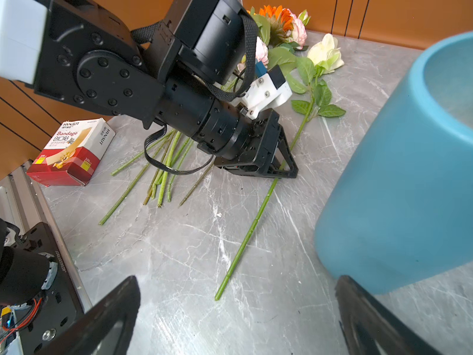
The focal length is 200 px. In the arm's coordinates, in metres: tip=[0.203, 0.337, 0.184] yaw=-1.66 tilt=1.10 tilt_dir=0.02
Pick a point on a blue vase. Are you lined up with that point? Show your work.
Blue vase: pixel (426, 205)
Where the gripper would land, going straight down: (266, 307)
Error right in the image ≈ 0.088 m
Error up in the image ≈ 0.024 m
Image right, in the arm's axes = (cos(yaw), sin(yaw)) = (cos(-1.66), sin(-1.66)) = (-0.089, -0.996)
Image up, in the arm's axes = (-sin(yaw), cos(yaw)) = (0.996, -0.089)
Move = error right × image right + error up × image up = 0.088 × (-0.089, -0.996) + 0.024 × (0.996, -0.089) = (0.016, -0.090) m
Goal = tip + move = (0.203, 0.337) + (0.016, -0.090) = (0.219, 0.247) m
Length of the move = √(0.016² + (-0.090)²) = 0.091 m
Lined up (within 0.02 m)? 0.091 ≥ 0.02, so no
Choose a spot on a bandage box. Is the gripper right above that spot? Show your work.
Bandage box: pixel (65, 164)
Where the gripper would land, going straight down: (266, 307)
Error right in the image ≈ -0.348 m
Error up in the image ≈ 0.216 m
Image right, in the arm's axes = (cos(yaw), sin(yaw)) = (cos(-1.66), sin(-1.66)) = (-0.089, -0.996)
Image up, in the arm's axes = (-sin(yaw), cos(yaw)) = (0.996, -0.089)
Move = error right × image right + error up × image up = -0.348 × (-0.089, -0.996) + 0.216 × (0.996, -0.089) = (0.246, 0.327) m
Goal = tip + move = (0.203, 0.337) + (0.246, 0.327) = (0.449, 0.664) m
Length of the move = √(0.246² + 0.327²) = 0.409 m
Lined up (within 0.02 m)? 0.409 ≥ 0.02, so no
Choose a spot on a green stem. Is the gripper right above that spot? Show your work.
Green stem: pixel (310, 109)
Where the gripper would land, going straight down: (266, 307)
Error right in the image ≈ 0.113 m
Error up in the image ≈ 0.294 m
Image right, in the arm's axes = (cos(yaw), sin(yaw)) = (cos(-1.66), sin(-1.66)) = (-0.089, -0.996)
Image up, in the arm's axes = (-sin(yaw), cos(yaw)) = (0.996, -0.089)
Move = error right × image right + error up × image up = 0.113 × (-0.089, -0.996) + 0.294 × (0.996, -0.089) = (0.283, -0.139) m
Goal = tip + move = (0.203, 0.337) + (0.283, -0.139) = (0.486, 0.198) m
Length of the move = √(0.283² + (-0.139)²) = 0.315 m
Lined up (within 0.02 m)? 0.315 ≥ 0.02, so no
